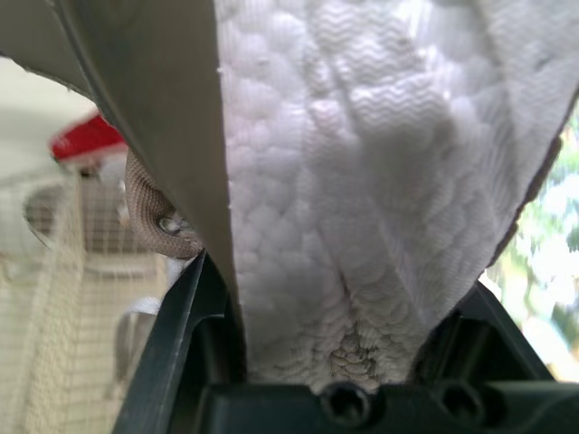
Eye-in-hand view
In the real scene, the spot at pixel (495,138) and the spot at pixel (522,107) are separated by 0.007 metres, point to point.
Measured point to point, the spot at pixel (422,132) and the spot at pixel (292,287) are 0.035 metres apart.
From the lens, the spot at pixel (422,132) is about 0.061 metres away.
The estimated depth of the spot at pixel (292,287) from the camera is 0.059 metres.
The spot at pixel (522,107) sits 0.062 metres from the camera.
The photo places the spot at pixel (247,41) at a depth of 0.058 metres.
